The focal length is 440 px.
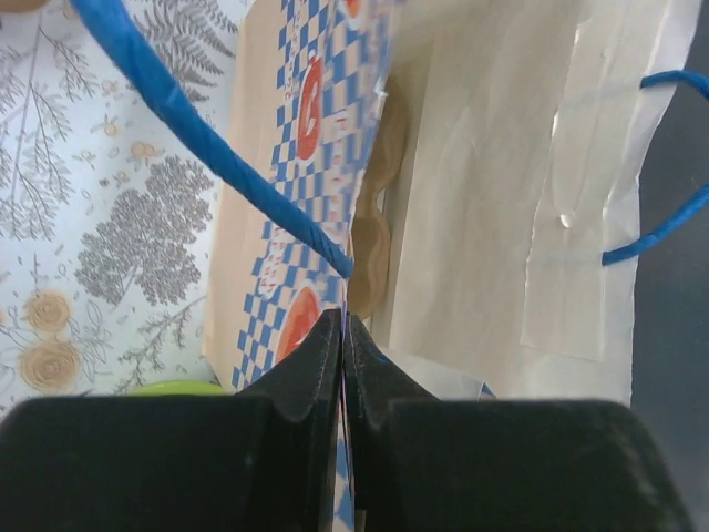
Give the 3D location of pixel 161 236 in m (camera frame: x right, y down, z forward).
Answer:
(-0.149, -0.027, 0.350)

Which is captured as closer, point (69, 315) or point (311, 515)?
point (311, 515)

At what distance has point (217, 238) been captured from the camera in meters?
0.361

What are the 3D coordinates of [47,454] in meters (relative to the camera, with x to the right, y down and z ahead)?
(-0.021, 0.013, 0.031)

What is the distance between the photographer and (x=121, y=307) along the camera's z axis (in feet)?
1.120

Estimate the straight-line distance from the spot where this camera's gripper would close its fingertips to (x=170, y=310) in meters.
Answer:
0.250

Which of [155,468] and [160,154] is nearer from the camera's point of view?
[155,468]

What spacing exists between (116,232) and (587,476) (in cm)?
36.9

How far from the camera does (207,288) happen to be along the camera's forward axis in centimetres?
36.4

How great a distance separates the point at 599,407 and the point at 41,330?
1.259ft

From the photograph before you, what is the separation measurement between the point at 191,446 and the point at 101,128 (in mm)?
371

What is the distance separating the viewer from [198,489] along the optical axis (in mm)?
29

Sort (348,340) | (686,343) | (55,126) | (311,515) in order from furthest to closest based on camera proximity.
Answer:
(686,343) > (55,126) > (348,340) > (311,515)

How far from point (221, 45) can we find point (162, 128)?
8.6cm

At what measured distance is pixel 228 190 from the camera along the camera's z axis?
1.167 feet

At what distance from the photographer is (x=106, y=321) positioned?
33.8cm

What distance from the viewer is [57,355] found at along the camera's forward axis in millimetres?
327

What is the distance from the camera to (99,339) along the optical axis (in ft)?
1.105

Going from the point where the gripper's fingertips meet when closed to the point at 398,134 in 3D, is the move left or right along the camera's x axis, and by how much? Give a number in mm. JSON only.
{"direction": "right", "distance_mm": 45}

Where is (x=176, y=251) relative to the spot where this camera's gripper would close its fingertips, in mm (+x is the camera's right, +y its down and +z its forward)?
(-137, -33, 205)

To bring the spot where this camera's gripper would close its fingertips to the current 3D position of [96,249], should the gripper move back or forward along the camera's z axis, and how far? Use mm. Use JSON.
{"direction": "forward", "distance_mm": 185}

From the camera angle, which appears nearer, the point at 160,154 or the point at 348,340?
the point at 348,340

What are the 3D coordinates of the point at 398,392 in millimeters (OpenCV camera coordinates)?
(10, 23, 81)

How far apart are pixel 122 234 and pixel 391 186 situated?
22.6 cm

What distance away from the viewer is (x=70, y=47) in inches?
12.74

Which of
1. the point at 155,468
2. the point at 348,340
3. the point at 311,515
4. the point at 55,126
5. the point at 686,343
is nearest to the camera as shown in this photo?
the point at 155,468

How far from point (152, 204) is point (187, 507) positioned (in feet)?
1.168
